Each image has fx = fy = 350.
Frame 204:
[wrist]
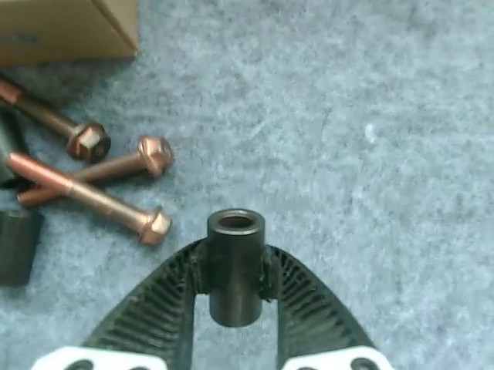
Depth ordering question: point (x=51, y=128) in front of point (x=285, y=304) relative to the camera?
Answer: no
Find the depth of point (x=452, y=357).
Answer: approx. 6.3 in
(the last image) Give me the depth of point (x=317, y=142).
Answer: approx. 6.6 in
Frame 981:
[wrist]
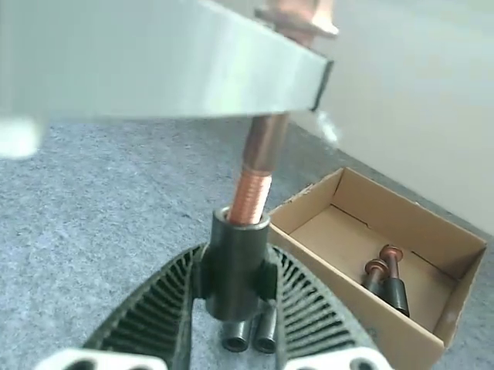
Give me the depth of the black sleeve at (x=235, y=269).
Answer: approx. 4.1 in
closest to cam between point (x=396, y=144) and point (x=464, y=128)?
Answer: point (x=464, y=128)
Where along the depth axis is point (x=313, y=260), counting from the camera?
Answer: approx. 10.1 in
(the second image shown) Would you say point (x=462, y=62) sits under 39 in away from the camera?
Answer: yes
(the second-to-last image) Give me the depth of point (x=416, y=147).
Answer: approx. 6.5 in
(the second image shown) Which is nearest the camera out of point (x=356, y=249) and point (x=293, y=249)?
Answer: point (x=293, y=249)
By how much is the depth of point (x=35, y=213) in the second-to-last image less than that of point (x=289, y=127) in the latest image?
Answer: 16.6 in
